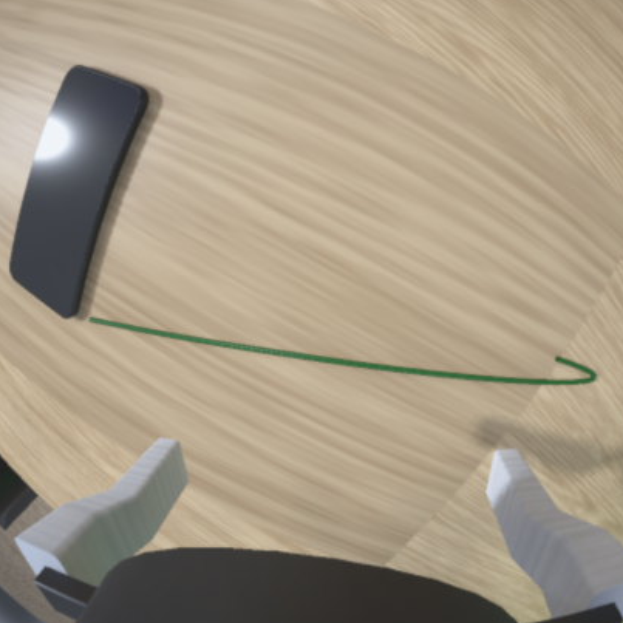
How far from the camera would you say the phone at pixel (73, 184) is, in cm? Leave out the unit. 19.2
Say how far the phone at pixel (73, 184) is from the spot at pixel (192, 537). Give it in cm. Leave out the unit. 26.2
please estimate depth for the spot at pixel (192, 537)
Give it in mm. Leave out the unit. 263
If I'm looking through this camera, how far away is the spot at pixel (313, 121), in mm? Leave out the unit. 174
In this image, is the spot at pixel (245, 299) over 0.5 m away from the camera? nope
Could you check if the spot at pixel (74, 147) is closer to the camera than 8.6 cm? nope
